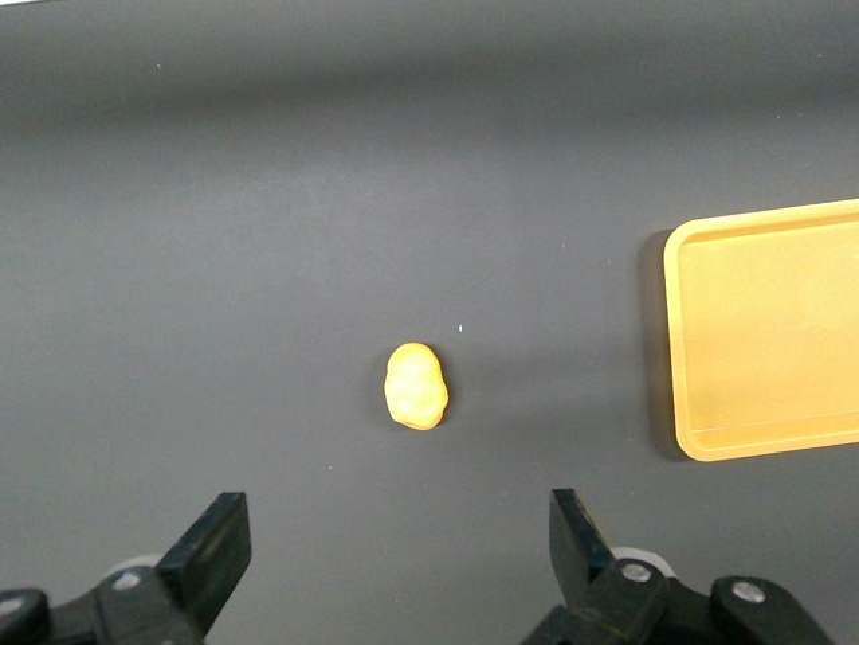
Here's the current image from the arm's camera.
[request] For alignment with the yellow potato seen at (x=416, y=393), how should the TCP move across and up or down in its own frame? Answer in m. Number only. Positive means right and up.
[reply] [-0.008, -0.038]
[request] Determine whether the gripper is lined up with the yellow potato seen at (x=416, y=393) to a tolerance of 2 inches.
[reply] yes
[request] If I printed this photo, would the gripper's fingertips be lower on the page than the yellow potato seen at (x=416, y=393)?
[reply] yes
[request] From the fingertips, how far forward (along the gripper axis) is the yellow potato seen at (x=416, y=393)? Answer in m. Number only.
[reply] 0.374
